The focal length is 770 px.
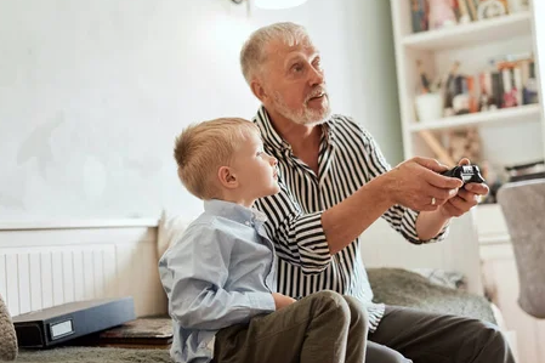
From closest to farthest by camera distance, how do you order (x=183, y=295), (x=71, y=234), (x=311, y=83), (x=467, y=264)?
(x=183, y=295) → (x=311, y=83) → (x=71, y=234) → (x=467, y=264)

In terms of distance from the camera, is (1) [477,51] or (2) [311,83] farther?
(1) [477,51]

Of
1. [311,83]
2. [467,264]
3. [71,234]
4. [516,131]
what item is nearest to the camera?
[311,83]

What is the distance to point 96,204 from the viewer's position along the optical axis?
2.28 m

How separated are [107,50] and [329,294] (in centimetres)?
138

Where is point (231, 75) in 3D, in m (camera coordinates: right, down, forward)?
(-0.15, -0.40, 2.89)

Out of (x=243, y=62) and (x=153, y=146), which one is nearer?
(x=243, y=62)

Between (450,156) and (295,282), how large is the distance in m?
2.42

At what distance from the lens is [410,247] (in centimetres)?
270

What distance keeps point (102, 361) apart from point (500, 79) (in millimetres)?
2739

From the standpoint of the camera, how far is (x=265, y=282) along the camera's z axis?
1.42m

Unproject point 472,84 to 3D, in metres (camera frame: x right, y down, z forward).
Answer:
(0.99, -0.48, 3.80)

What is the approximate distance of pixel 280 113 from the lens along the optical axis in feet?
5.95

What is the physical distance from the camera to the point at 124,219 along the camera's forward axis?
234 cm

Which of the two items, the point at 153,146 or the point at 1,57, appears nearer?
the point at 1,57

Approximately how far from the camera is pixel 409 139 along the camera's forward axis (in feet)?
12.6

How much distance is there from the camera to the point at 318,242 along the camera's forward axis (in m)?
1.50

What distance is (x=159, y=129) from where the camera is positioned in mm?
2543

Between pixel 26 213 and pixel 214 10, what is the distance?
3.73ft

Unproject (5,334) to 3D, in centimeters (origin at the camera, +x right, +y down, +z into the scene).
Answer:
(-50, 29, 147)

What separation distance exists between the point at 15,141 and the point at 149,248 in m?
0.57

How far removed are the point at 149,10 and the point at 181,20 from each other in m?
0.16

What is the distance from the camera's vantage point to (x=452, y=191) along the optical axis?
1441mm
